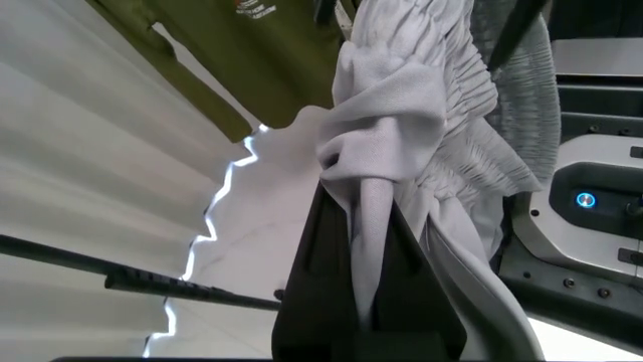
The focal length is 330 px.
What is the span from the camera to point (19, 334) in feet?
3.173

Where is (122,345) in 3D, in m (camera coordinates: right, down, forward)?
(-0.762, 0.626, 1.241)

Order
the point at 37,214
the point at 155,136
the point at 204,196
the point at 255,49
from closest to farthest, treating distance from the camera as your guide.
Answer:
the point at 255,49
the point at 37,214
the point at 155,136
the point at 204,196

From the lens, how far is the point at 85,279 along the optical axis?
1114 mm

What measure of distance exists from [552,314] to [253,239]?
1.181 m

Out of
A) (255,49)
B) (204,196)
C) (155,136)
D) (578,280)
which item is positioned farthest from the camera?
(204,196)

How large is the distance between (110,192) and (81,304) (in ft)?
1.314

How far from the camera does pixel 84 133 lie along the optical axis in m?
1.032

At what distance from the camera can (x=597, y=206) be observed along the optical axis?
317 millimetres

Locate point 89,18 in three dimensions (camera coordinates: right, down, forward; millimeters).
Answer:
(-704, -507, 982)

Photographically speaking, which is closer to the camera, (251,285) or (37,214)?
(37,214)

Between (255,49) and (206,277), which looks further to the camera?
(206,277)

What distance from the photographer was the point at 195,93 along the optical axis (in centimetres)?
73.8

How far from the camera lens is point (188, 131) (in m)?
1.349

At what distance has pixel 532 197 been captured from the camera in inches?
12.92

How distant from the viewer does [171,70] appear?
26.65 inches

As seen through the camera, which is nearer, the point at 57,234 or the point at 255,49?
the point at 255,49

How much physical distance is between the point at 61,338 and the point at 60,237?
342 millimetres

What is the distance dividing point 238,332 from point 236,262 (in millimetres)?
270

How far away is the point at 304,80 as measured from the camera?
0.784 metres

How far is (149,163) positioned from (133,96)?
0.252 m

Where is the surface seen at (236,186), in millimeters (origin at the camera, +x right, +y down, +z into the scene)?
(-390, 15, 1534)

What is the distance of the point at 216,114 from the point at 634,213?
0.766 m
